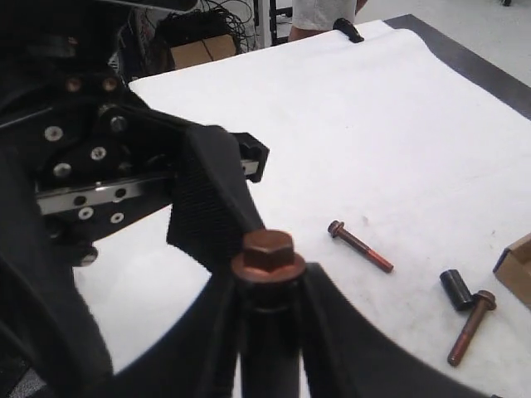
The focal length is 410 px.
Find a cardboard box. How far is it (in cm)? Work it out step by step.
Location: (214, 49)
Edges: (173, 58), (234, 44)
Span in the image = √((234 - 173)² + (58 - 44)²) = 63 px
True span ≈ 29.7 cm
Distance = focal length · true span / span in the image = 410 · 29.7 / 63 = 193.3 cm
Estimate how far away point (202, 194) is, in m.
0.159
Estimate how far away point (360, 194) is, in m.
0.477
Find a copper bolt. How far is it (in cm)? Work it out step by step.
Location: (485, 300)
Edges: (457, 365), (488, 292)
Span in the image = √((488 - 457)² + (365 - 292)²) = 79 px
True span ≈ 7.1 cm
Distance = focal length · true span / span in the image = 410 · 7.1 / 79 = 36.8 cm
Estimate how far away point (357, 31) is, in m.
0.737
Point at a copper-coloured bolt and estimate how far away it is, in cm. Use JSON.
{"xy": [268, 260], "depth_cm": 10.6}
